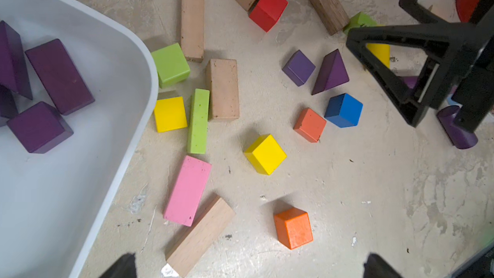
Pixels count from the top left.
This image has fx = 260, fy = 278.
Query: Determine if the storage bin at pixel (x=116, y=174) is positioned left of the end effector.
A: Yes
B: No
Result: A
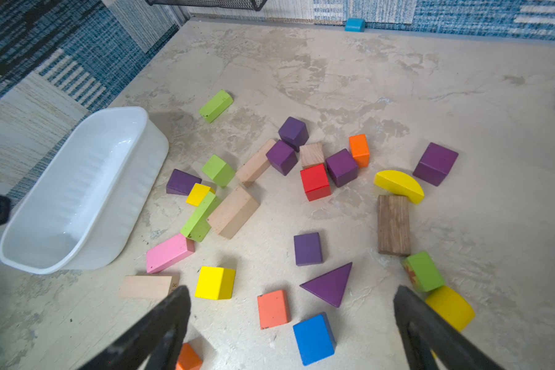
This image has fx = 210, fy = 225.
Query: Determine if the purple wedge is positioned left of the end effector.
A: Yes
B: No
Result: B
